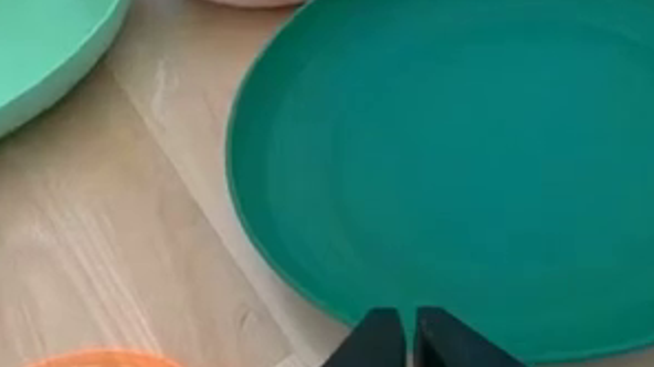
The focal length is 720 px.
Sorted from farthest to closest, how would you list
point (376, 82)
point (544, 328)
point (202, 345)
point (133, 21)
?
point (133, 21)
point (376, 82)
point (202, 345)
point (544, 328)

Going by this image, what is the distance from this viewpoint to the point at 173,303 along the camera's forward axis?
310 mm

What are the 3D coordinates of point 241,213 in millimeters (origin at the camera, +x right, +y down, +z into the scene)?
(-33, 12, 281)

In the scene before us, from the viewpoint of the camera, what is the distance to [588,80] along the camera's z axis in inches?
12.89

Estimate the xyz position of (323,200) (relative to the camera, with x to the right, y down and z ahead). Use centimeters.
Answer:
(-0.1, 0.8, 31.3)

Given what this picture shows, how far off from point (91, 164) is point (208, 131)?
6.5 centimetres

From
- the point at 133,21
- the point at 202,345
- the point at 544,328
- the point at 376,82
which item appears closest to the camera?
the point at 544,328

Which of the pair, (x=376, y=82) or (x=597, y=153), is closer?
(x=597, y=153)

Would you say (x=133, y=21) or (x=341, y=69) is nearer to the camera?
(x=341, y=69)

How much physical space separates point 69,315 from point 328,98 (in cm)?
15.7

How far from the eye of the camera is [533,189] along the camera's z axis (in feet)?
0.983

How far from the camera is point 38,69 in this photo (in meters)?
0.439

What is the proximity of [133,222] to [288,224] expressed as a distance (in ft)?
0.292

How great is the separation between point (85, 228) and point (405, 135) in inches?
6.44

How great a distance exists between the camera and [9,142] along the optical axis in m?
0.406

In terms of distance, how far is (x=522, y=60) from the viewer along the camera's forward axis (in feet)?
1.132

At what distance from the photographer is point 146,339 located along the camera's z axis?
30.2cm

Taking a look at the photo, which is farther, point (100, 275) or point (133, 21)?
point (133, 21)

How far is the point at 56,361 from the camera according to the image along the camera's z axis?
30.1 cm

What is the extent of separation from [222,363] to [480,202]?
12.7 centimetres

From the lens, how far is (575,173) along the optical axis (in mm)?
299

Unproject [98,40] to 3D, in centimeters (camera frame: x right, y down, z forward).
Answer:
(-12.8, -8.0, 40.1)

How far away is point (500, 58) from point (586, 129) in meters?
0.060
